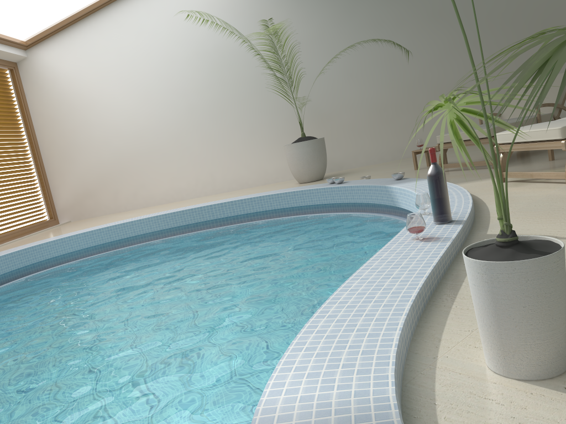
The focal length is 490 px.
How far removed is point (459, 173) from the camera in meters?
5.33

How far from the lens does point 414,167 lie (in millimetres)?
6490

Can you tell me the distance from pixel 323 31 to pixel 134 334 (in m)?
6.76

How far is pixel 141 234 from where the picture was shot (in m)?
6.58

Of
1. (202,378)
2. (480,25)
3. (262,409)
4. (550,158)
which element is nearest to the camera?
(262,409)

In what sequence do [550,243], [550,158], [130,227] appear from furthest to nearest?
1. [130,227]
2. [550,158]
3. [550,243]

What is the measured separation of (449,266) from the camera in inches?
89.6

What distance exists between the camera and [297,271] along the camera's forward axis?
144 inches

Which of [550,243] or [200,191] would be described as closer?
[550,243]

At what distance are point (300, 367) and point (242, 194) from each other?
6647 mm

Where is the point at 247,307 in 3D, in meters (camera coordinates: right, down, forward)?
(-0.22, 0.60, 3.07)

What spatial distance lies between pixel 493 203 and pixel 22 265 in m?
5.08

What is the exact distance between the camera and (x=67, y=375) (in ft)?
8.39

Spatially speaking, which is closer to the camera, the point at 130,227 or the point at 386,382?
the point at 386,382

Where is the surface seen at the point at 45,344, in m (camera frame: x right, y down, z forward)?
(-1.52, 0.85, 3.14)

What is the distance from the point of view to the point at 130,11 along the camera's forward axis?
854cm

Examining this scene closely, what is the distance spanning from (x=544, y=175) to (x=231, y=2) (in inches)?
250

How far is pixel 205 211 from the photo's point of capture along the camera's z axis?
6.54 metres

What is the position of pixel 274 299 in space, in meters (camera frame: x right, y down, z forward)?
(-0.05, 0.56, 3.13)

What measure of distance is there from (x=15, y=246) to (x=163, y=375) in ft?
18.2

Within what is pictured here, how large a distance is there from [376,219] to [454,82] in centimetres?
442

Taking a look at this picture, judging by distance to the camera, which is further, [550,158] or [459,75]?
[459,75]

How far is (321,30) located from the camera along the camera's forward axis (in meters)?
8.34
